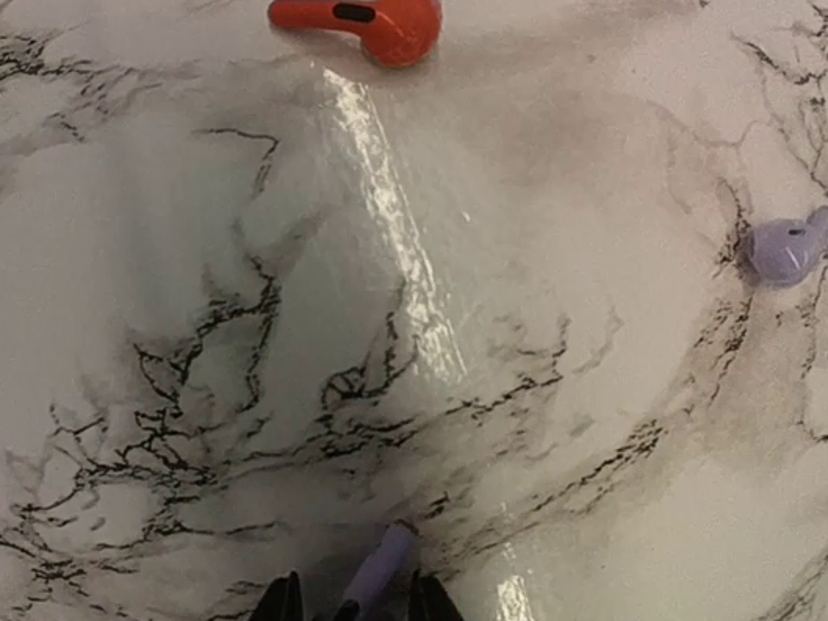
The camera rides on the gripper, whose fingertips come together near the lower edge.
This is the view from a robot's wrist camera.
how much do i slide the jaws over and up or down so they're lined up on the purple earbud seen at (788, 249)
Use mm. 87 mm right and 67 mm up.
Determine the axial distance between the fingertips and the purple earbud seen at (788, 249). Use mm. Something like 18 mm.
